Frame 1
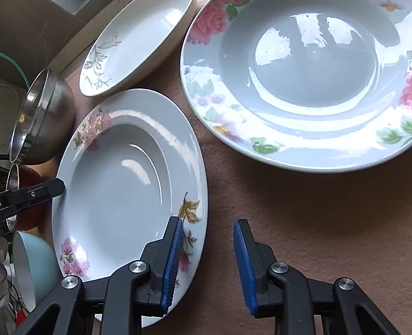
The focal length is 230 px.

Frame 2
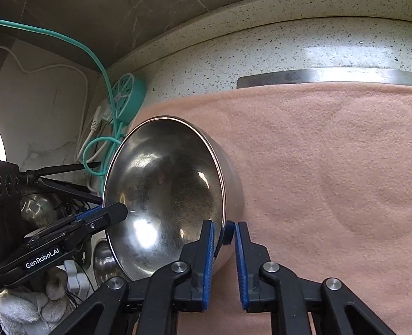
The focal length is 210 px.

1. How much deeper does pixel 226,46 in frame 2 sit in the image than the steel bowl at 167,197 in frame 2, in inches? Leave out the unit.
3.2
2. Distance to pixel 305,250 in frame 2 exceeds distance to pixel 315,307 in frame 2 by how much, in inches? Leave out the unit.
3.2
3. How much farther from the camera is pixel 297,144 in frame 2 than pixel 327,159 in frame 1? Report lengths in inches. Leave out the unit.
2.7
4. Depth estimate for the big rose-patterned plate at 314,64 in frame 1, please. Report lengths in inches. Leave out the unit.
5.0
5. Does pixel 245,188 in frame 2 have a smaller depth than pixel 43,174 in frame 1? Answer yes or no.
yes
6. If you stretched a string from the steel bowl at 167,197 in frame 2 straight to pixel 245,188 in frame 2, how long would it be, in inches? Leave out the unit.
2.9
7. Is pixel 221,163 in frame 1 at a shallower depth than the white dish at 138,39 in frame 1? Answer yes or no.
yes
